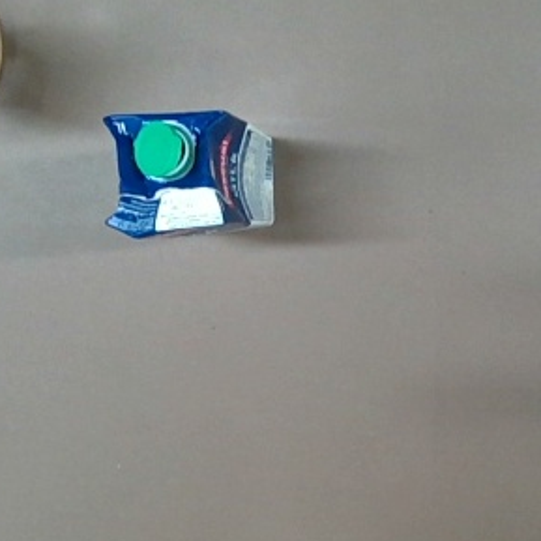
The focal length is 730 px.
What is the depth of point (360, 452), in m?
0.642
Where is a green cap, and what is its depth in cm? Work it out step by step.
Position in the image: (161, 143)
Edge pixels: (135, 151), (193, 151)
Size in the image = 193 - 135 = 58 px
Real size ≈ 3.2 cm
Depth = focal length × real size / size in the image = 730 × 3.2 / 58 = 40.3 cm
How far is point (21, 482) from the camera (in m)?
0.659
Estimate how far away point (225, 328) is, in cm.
62.4
